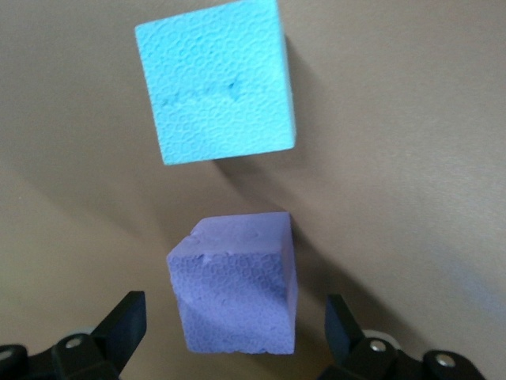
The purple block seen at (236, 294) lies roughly 0.017 m from the fingertips.
